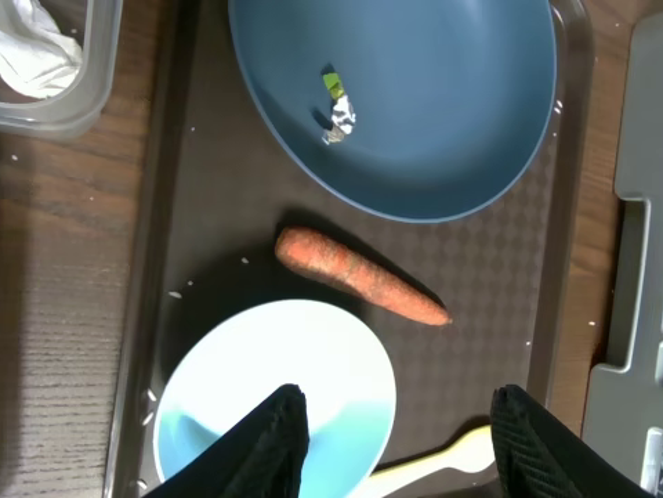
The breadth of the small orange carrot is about 2.1 centimeters.
